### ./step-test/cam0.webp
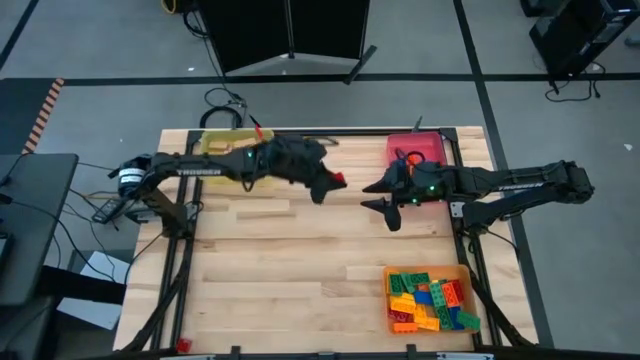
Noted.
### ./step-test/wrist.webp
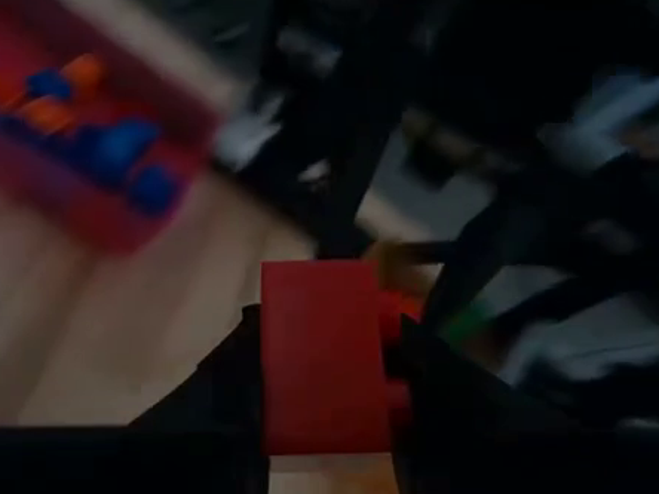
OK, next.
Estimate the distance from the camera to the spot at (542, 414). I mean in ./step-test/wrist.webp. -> Approximately 6.5 centimetres
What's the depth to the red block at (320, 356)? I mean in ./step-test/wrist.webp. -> Approximately 7.6 centimetres
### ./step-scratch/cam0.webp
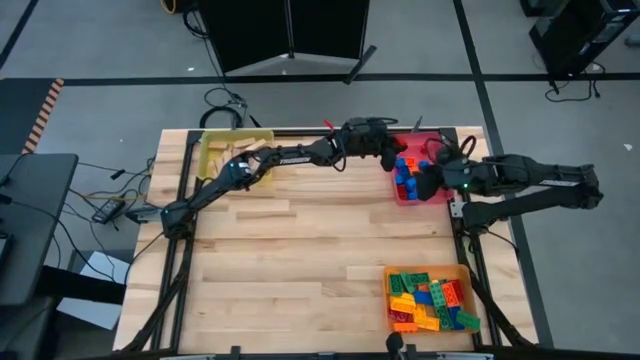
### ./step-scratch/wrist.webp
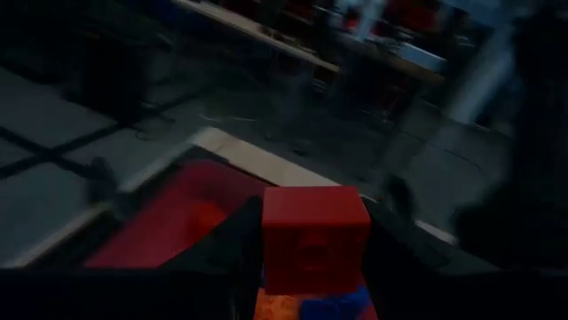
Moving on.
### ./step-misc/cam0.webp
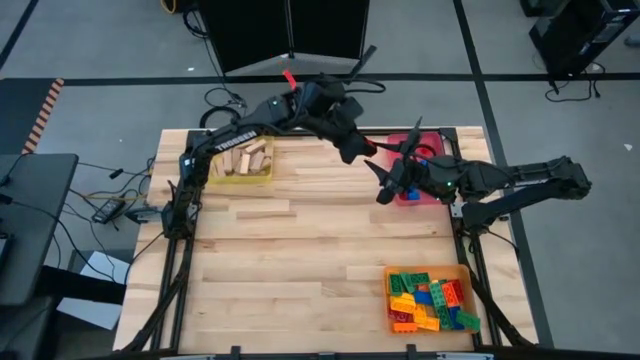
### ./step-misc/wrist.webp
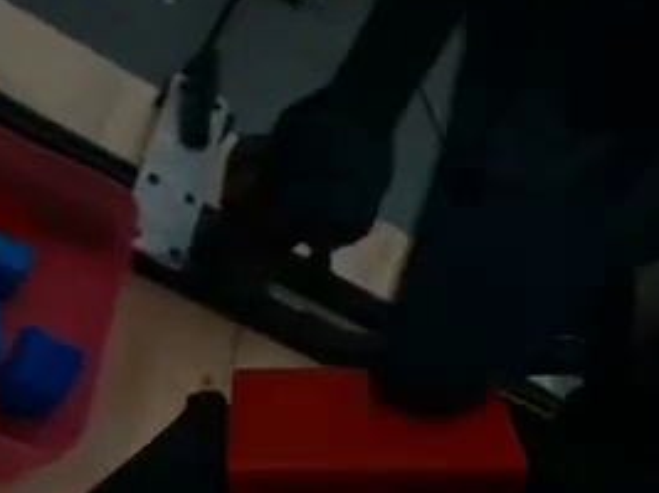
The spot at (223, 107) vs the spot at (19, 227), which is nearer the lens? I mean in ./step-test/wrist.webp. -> The spot at (19, 227)
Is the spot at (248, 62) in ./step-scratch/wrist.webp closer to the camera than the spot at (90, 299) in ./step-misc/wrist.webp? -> No
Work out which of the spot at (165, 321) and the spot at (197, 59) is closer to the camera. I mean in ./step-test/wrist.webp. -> The spot at (165, 321)
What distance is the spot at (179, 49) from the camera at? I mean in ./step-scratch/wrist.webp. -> Approximately 332.1 centimetres
